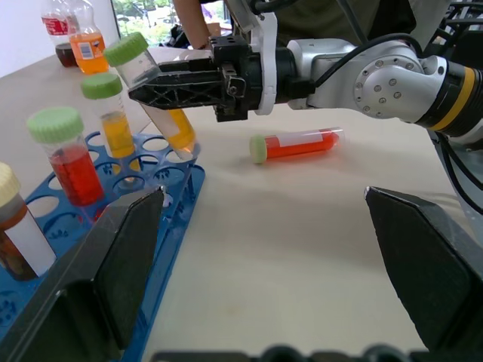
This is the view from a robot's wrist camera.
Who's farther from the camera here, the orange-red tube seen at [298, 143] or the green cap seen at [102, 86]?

orange-red tube

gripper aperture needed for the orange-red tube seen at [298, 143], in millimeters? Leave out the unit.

28

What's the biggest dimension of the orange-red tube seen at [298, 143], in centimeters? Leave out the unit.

11.3

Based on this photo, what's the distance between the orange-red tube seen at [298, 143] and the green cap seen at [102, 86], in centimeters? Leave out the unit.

21.9

